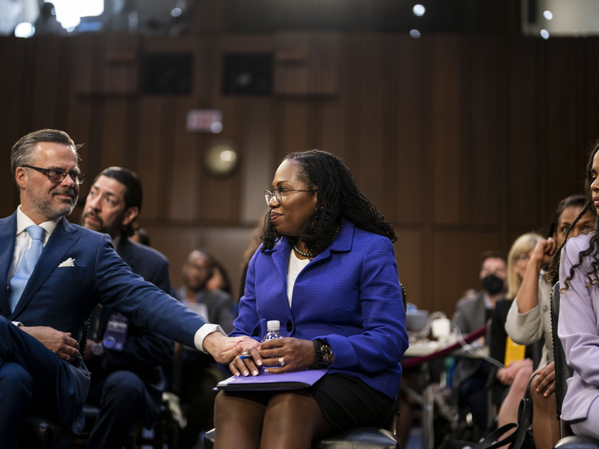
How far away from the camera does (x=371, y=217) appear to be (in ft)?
6.95

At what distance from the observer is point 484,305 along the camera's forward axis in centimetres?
479

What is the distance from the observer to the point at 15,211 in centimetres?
235

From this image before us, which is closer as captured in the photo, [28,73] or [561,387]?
[561,387]

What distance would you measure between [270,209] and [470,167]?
563 cm

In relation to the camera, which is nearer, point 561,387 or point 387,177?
point 561,387

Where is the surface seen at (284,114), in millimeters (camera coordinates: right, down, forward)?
(-188, -1343, 7416)

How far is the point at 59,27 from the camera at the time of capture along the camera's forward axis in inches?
298

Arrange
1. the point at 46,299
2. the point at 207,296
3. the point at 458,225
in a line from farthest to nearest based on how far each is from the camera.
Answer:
the point at 458,225
the point at 207,296
the point at 46,299

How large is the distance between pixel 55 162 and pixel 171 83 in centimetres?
549

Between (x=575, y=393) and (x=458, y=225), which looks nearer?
(x=575, y=393)

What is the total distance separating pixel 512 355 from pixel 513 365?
0.17 meters

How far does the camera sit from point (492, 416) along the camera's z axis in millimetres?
3402

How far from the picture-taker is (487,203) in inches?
286

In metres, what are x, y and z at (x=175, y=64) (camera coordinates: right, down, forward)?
(-1.53, -1.99, 7.52)

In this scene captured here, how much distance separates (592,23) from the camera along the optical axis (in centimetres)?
725

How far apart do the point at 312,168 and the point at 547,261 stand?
1.16 metres

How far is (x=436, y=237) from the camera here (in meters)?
7.23

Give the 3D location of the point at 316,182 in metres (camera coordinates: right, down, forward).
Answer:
(0.06, -0.15, 2.08)

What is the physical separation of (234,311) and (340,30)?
176 inches

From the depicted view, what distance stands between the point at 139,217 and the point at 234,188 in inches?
47.0

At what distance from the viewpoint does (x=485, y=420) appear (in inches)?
143

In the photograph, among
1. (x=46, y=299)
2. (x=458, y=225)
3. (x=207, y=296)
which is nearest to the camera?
(x=46, y=299)
